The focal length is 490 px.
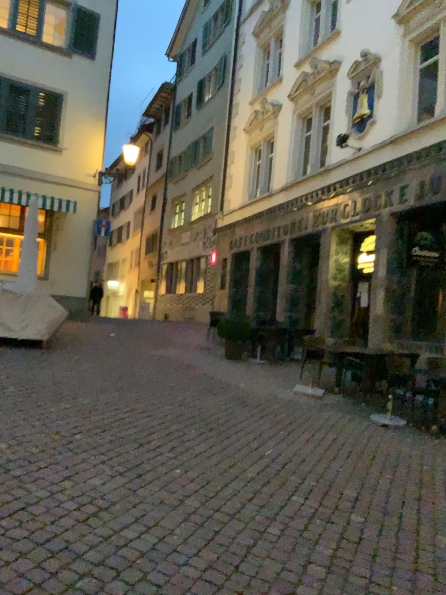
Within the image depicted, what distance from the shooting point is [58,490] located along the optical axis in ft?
9.96

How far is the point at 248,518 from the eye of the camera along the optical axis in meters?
3.07

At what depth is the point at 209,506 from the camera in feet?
10.3

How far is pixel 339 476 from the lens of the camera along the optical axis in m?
4.00

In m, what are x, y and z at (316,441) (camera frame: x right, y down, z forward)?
(0.91, 1.45, 4.77)

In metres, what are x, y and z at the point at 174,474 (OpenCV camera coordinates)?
(-0.35, 1.33, 3.59)

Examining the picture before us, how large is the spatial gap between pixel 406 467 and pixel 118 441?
2562 mm

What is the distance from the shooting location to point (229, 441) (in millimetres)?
4539

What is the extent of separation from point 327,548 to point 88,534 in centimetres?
134

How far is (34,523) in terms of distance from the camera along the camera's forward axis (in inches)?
103

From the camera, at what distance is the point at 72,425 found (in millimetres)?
4277

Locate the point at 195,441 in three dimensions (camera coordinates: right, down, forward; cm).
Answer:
(-24, 134, 441)

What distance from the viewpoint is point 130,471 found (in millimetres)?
3502

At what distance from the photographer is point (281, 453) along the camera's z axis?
436 centimetres
